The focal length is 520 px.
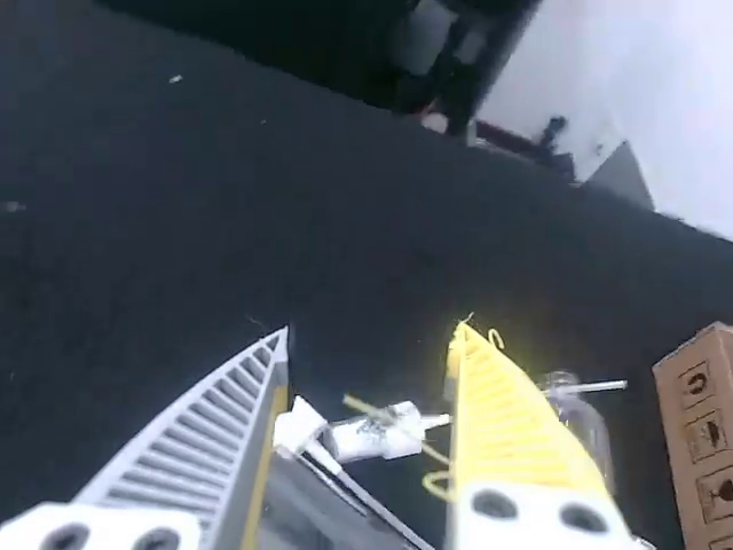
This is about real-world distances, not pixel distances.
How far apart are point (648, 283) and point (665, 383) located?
0.322 feet

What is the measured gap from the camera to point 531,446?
0.293 feet

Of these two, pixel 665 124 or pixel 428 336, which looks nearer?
pixel 428 336

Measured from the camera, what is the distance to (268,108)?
39.8 cm

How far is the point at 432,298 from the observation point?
317 mm

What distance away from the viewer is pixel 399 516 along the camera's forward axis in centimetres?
22.7

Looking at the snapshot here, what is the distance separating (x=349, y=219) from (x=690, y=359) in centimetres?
22.2

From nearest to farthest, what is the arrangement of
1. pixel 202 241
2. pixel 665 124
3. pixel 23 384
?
pixel 23 384 → pixel 202 241 → pixel 665 124

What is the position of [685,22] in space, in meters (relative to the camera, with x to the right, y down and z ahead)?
(0.803, -0.594, 1.255)

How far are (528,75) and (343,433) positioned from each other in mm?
1654

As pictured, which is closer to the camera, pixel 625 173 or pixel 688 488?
pixel 688 488

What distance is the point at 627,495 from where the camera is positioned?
26.9 centimetres

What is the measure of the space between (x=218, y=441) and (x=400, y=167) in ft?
1.079

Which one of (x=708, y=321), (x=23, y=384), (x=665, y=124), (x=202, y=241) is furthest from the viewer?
(x=665, y=124)

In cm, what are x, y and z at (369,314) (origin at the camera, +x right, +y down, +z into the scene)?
(0.9, 2.6, 29.3)

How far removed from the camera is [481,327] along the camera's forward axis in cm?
31.4

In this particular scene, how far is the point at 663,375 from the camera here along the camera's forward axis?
1.064 feet

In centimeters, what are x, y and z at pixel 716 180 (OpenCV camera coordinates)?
(75.9, -18.3, 109.0)

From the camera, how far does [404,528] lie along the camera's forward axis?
0.737 feet

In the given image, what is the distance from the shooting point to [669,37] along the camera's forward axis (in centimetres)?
129.6

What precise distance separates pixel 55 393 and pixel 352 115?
11.68 inches

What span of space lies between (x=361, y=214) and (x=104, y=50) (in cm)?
23.0

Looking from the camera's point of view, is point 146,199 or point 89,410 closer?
point 89,410
